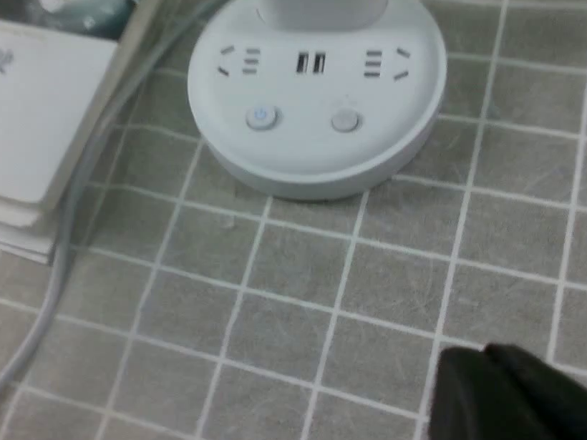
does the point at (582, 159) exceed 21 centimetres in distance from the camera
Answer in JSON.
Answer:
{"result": true}
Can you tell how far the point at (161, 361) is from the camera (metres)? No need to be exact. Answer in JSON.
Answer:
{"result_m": 0.32}
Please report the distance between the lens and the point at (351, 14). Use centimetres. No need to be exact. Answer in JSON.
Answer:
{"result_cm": 33}
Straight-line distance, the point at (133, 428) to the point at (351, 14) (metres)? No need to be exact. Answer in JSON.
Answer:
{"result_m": 0.23}
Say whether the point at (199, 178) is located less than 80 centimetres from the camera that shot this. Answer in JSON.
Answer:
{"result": true}
